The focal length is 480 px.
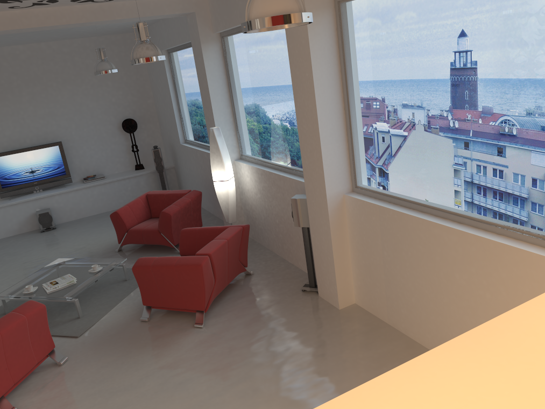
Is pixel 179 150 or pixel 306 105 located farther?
pixel 179 150

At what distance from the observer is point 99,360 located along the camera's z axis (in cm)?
467

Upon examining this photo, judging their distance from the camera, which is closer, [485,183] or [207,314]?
[485,183]

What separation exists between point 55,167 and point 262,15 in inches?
337

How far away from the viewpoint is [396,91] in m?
3.83

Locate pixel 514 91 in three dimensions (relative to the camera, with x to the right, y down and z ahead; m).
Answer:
(1.48, -0.69, 2.92)

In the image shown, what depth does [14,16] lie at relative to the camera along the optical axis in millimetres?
5503

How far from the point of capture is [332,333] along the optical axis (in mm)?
4532

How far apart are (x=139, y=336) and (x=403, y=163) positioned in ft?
10.5

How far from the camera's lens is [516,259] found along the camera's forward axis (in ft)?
10.0

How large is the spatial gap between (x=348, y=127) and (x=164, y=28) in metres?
5.40

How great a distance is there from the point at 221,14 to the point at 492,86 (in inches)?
161

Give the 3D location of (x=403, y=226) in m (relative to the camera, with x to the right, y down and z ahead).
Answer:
(1.09, 0.18, 3.98)

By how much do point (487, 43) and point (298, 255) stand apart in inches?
140

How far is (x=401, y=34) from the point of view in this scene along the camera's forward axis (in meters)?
3.62

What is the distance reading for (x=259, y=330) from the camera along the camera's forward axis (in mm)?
4769

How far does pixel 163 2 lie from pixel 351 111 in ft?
10.8

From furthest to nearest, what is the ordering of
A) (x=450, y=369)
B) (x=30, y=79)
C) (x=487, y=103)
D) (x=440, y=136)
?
(x=30, y=79) > (x=440, y=136) > (x=487, y=103) > (x=450, y=369)

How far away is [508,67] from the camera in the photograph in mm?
2907

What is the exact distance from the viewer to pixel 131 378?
4310 mm

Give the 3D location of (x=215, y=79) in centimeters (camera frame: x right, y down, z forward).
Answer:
(-80, -176, 673)

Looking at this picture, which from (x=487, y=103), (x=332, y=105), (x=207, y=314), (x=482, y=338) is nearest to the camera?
(x=482, y=338)

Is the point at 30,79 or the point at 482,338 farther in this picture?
the point at 30,79
